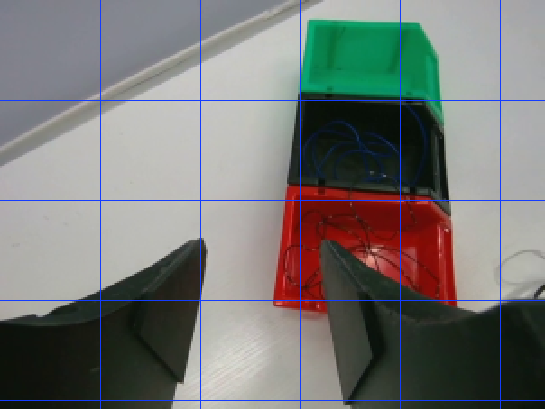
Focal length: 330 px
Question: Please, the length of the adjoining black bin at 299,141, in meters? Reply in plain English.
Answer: The longest visible dimension of the adjoining black bin at 299,141 is 0.181 metres.

